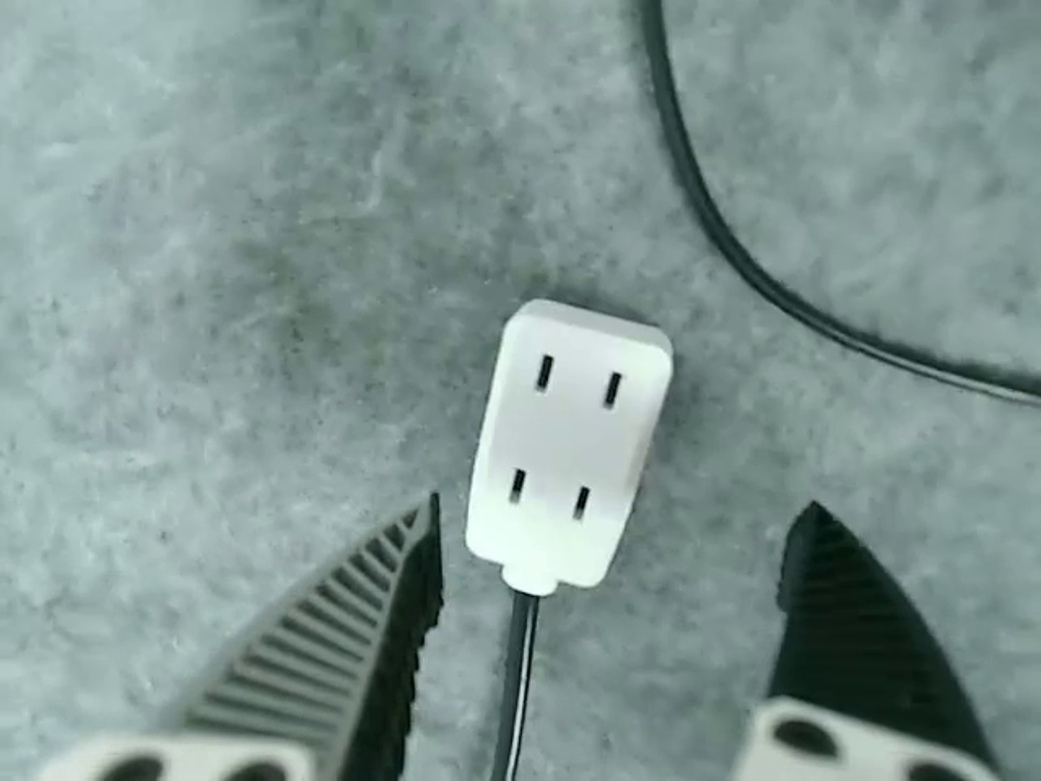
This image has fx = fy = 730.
Operator: Determine whether the white socket is narrower than 2 cm.
Robot: no
Operator: Longest visible extent of the white socket? (in cm) A rough figure will do.
Robot: 6 cm, roughly.
